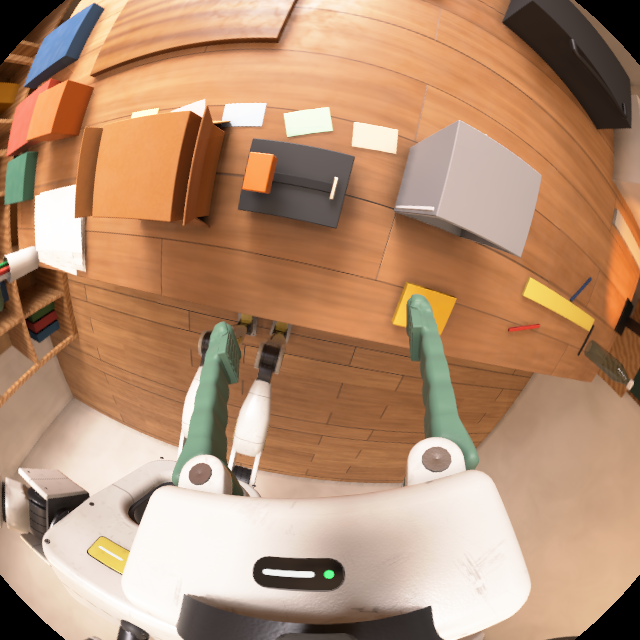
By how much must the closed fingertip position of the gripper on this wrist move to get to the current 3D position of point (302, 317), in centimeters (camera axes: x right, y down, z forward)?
(-3.5, -1.0, 31.7)

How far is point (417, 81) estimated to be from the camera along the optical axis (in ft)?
0.91

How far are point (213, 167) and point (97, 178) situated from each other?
0.21 metres

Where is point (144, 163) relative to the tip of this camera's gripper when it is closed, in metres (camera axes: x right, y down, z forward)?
(-0.245, -0.224, 0.056)

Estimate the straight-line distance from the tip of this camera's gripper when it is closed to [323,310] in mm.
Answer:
311

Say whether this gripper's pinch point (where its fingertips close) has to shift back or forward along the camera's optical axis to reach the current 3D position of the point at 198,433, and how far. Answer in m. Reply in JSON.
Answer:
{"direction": "back", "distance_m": 0.091}

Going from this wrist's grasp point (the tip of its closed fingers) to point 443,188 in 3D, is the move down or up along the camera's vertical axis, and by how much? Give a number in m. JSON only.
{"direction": "up", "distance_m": 0.152}

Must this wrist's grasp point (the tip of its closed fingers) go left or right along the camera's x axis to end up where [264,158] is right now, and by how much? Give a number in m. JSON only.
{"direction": "left", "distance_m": 0.073}

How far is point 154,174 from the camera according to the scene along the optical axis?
0.24 meters

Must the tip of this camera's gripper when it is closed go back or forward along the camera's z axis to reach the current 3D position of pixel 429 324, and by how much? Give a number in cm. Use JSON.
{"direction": "back", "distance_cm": 4.4}

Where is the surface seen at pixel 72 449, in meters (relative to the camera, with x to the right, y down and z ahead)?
(-2.511, 1.314, 1.324)

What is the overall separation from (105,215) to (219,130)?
23.2 cm

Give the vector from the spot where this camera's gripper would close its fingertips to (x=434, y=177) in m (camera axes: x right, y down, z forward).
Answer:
(0.142, -0.181, 0.070)

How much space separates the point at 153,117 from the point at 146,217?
15.2 centimetres

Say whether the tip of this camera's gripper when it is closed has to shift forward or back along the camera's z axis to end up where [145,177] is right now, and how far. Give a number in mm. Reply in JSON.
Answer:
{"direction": "forward", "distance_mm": 66}

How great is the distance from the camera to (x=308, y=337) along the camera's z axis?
4.505ft

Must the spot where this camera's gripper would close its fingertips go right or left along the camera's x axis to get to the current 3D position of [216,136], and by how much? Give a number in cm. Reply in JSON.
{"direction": "left", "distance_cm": 17.0}

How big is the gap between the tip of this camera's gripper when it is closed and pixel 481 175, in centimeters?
26.1

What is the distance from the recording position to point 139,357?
4.842ft

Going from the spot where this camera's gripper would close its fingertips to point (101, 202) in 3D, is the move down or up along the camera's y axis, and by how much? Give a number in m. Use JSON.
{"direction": "up", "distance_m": 0.192}
